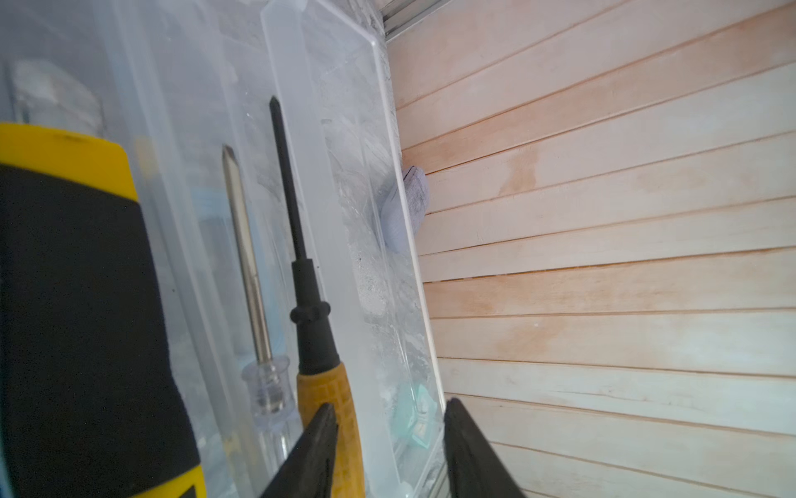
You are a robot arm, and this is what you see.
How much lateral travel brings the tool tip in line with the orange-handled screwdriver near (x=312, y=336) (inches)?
left by 1.2 in
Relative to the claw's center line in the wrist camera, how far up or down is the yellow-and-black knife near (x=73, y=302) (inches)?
up by 1.6 in
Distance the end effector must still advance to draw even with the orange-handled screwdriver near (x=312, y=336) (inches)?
approximately 1.0 in
